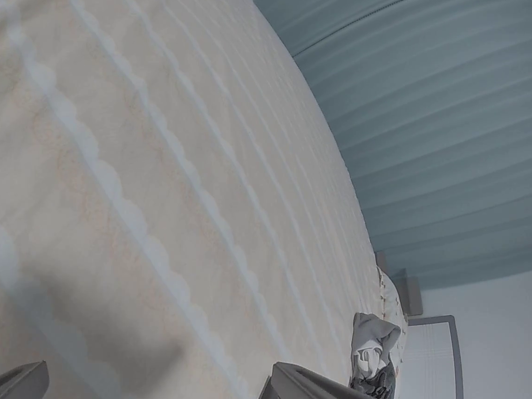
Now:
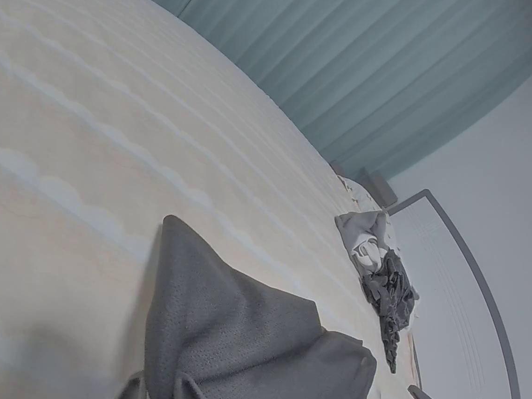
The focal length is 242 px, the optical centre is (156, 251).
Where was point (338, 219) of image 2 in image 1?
[357, 317]
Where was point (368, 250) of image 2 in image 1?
[370, 357]
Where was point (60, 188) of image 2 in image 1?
[158, 251]
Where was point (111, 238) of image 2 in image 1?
[180, 304]
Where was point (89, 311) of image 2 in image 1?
[148, 356]
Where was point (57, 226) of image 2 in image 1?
[148, 285]
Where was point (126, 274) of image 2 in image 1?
[180, 335]
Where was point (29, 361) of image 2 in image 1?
[101, 381]
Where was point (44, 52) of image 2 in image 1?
[177, 92]
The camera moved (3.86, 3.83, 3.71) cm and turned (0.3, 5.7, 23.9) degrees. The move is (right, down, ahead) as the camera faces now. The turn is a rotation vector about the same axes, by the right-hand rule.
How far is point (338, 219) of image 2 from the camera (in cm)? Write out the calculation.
Same point in image 1: (357, 317)
Lens distortion: too large to triangulate
Estimated depth: about 51.7 cm
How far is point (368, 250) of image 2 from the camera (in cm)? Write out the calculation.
Same point in image 1: (370, 357)
Lens distortion: too large to triangulate
Estimated depth: about 44.1 cm
